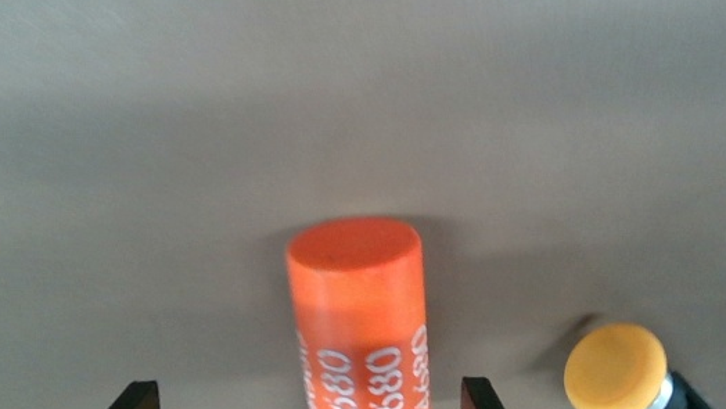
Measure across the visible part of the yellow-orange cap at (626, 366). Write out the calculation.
Actual size ≈ 3.7 cm
Opposite edges: (568, 396), (662, 349)
Apparent size = √((662 − 568)² + (396 − 349)²) = 105 px
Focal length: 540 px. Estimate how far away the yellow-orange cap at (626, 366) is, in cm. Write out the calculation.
Distance = focal length × actual size ÷ apparent size = 540 × 3.7 ÷ 105 = 19.0 cm
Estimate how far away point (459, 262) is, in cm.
20.6
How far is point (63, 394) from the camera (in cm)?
22.7
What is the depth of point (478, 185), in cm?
19.6
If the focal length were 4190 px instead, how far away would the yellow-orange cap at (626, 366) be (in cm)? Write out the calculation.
Distance = focal length × actual size ÷ apparent size = 4190 × 3.7 ÷ 105 = 147.6 cm
